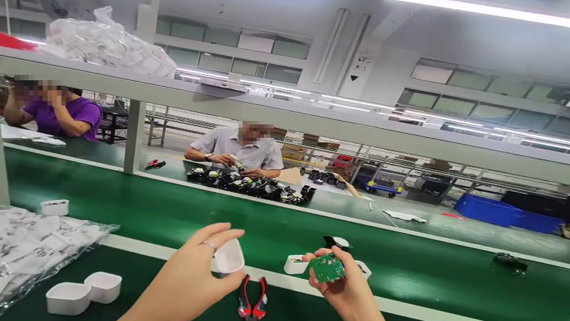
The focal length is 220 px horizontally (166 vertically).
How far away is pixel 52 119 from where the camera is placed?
1.253 meters

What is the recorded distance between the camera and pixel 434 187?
6.462 meters

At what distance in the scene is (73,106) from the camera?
3.984ft

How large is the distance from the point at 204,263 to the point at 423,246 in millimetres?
910

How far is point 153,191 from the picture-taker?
0.875 metres

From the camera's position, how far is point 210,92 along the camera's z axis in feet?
1.208

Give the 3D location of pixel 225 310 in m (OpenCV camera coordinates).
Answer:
(-0.129, 0.434, 0.453)

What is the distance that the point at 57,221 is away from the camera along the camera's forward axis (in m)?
0.391

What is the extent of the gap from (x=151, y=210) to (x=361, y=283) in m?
0.799

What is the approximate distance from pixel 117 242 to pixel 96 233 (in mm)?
47

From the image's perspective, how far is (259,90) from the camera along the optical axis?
4.071 metres

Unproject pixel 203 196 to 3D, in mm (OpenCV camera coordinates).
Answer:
(-335, 196, 867)

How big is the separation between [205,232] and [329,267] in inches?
7.22

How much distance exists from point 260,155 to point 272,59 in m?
5.182

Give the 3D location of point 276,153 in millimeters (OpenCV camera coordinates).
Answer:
(-57, -55, 1388)

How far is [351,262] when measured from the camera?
29.3 cm

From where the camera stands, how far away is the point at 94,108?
4.296 feet
